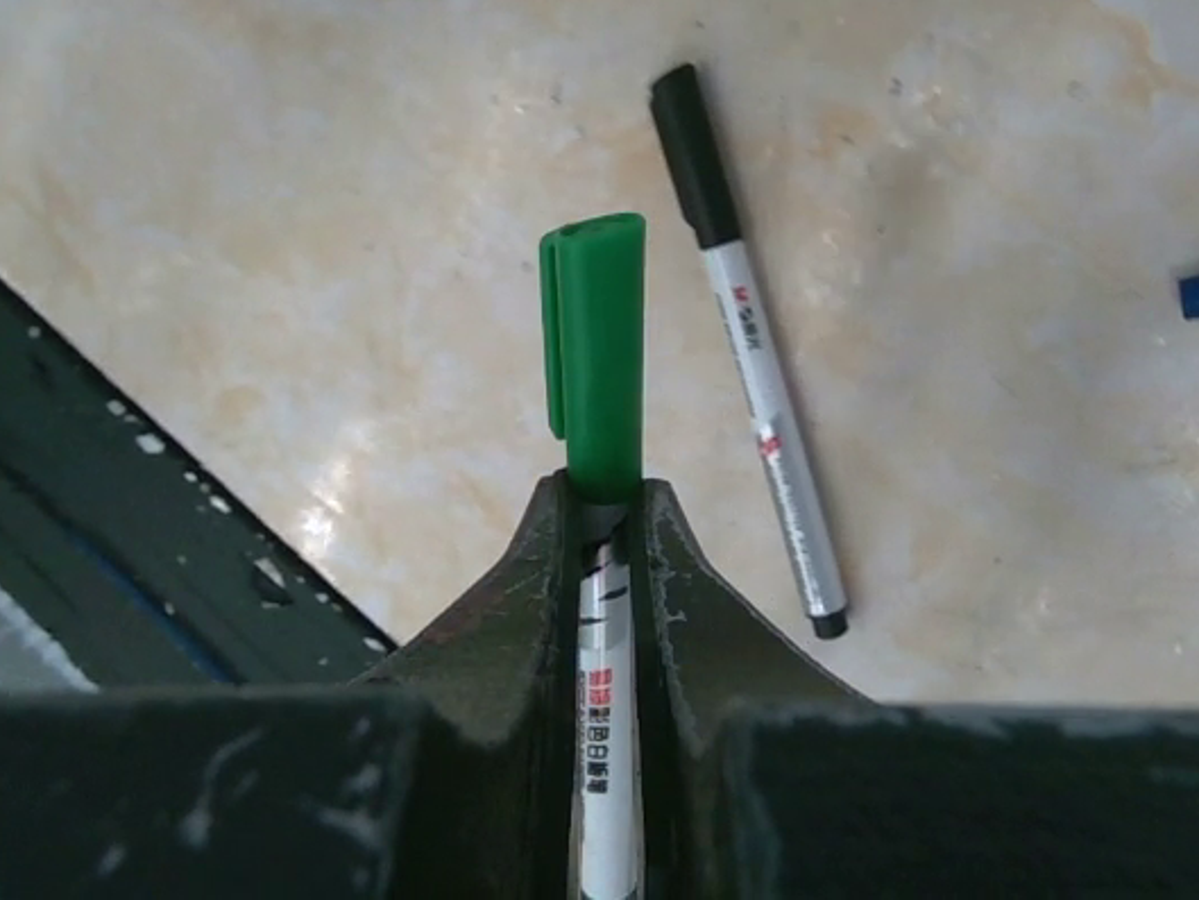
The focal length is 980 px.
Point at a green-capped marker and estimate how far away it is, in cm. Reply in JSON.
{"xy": [597, 345], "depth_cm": 12.7}
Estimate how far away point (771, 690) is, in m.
0.071
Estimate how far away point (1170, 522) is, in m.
0.210
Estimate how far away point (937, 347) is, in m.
0.222
